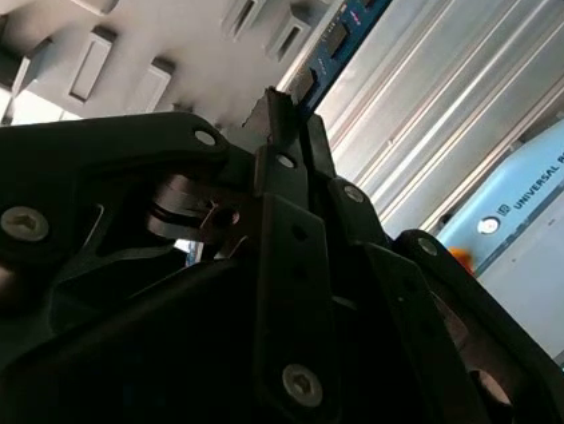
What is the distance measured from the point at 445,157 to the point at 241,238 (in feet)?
1.23

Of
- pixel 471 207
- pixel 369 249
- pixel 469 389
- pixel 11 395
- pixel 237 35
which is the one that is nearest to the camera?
pixel 11 395

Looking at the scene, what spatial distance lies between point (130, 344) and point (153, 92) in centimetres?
34.0

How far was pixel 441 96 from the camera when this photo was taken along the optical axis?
0.41 meters

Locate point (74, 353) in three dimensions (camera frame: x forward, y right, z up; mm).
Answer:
(64, -25, -17)

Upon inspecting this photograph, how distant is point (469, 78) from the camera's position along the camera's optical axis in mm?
404

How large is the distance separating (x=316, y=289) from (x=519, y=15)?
0.37 metres

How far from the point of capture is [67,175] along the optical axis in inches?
3.37

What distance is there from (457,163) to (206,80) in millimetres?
219

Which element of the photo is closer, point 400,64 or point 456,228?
point 400,64

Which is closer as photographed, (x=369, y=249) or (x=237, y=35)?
(x=369, y=249)

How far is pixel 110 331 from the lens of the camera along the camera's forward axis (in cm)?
7.0

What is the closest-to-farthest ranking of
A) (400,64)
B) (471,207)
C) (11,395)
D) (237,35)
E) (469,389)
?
(11,395) → (469,389) → (237,35) → (400,64) → (471,207)

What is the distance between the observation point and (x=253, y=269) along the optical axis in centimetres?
9.3

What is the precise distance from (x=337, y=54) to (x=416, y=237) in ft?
0.20

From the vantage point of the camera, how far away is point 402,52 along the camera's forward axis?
1.280 ft

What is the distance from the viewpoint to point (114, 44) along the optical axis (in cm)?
37.0

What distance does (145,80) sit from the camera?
0.38 metres

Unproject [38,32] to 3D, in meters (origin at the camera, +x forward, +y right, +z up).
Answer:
(0.363, -0.177, 0.129)

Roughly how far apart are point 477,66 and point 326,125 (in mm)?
121

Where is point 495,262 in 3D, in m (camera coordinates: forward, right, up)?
(0.471, 0.183, -0.043)

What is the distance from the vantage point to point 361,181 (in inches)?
17.94

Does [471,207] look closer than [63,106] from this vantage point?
No
